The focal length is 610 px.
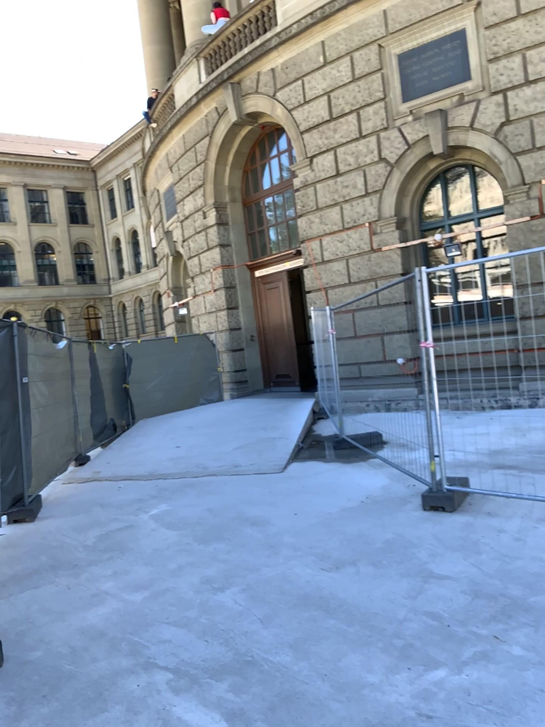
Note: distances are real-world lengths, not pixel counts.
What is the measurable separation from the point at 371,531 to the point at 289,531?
631 millimetres

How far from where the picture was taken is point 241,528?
485cm

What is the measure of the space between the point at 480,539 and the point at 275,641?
1.78m

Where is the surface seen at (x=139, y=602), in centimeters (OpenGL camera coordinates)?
(-80, -143, -360)

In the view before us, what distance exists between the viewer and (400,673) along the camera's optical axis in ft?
8.42

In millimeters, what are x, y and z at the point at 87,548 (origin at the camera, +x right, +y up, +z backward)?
(-1435, -1443, -4699)

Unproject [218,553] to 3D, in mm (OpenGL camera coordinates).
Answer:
(-392, -1368, -4324)

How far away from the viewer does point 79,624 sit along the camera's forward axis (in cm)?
336

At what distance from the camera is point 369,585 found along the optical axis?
352 cm

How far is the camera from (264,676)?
8.69 feet

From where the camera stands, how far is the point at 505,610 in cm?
305

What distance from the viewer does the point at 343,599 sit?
3.36 meters

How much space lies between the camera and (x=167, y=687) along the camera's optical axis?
2.64 meters

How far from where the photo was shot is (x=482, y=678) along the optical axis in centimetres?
247
